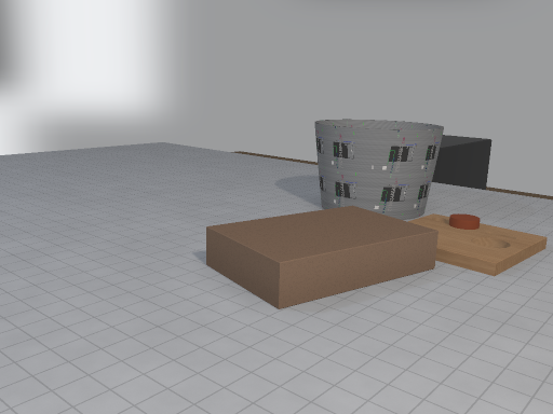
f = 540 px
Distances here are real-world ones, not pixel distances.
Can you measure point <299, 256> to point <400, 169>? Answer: 36.9 centimetres
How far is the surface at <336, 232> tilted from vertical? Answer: 90 degrees
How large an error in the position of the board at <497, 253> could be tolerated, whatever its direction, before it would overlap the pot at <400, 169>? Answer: 3.5 centimetres
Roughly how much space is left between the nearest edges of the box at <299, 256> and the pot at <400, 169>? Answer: 10.9 centimetres
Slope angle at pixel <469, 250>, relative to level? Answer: 1 degree
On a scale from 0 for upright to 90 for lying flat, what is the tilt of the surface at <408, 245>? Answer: 0 degrees
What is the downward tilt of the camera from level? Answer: 13 degrees
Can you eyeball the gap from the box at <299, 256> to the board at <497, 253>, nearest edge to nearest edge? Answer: 1.0 centimetres
